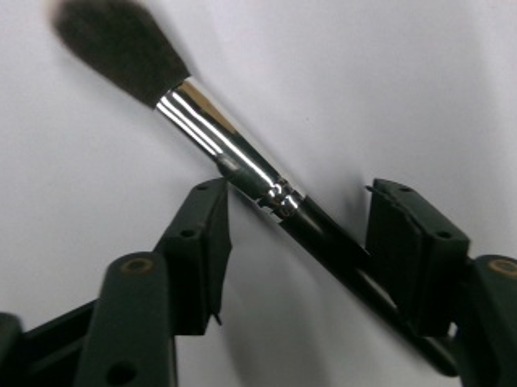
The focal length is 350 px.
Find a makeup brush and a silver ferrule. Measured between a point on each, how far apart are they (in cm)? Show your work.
Makeup brush: at (107, 28), depth ≈ 9.9 cm
Silver ferrule: at (188, 108), depth ≈ 9.9 cm
Gap in the image plane ≈ 3.2 cm
Depth gap = 9.9 − 9.9 = 0.0 cm
Total distance = √(gap in the image plane² + depth gap²) = √(3.2² + 0.0²) = 3.2 cm
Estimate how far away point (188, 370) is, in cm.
11.3
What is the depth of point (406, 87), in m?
0.107
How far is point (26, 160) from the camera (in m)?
0.104
